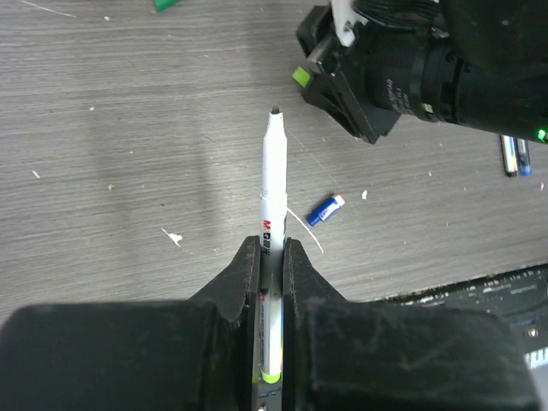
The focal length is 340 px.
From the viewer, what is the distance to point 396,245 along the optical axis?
35.8 centimetres

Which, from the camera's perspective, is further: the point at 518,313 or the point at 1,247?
the point at 518,313

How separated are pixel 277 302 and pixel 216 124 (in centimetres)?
20.5

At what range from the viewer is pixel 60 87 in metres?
0.265

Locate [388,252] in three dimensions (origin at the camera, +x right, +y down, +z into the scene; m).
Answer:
(0.122, 0.048, 0.356)

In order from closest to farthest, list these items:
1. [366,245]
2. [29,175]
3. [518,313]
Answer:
[29,175]
[366,245]
[518,313]

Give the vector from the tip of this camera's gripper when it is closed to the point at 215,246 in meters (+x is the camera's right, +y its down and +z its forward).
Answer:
(-0.052, 0.019, 0.161)

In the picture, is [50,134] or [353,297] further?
[353,297]

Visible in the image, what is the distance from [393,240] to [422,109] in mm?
196

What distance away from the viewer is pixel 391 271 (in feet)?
1.182

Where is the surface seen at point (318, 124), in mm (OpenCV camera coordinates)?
(43, -79, 321)

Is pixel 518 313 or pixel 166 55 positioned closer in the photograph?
pixel 166 55

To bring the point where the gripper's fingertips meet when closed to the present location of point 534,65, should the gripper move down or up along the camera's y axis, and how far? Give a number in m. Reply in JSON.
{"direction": "up", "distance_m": 0.068}

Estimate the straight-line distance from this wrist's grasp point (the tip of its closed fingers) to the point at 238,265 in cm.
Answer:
4.3

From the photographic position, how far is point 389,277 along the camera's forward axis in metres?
0.360

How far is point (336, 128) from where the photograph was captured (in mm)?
325

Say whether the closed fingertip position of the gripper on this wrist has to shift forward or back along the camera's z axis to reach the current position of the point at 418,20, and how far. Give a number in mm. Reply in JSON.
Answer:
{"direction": "forward", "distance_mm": 27}

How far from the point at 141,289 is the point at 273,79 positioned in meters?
0.225

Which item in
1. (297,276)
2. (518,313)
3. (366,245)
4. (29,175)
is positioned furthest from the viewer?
(518,313)

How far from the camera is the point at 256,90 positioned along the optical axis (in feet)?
0.993

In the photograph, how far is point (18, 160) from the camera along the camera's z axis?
0.264 m

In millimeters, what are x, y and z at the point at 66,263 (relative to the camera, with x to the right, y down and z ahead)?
(-176, 48, 282)

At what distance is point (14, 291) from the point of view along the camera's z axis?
0.274 m

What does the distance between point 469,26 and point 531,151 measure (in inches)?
14.07

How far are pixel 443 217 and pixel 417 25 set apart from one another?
0.246m

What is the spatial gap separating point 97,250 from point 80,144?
90 millimetres

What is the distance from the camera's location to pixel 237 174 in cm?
30.8
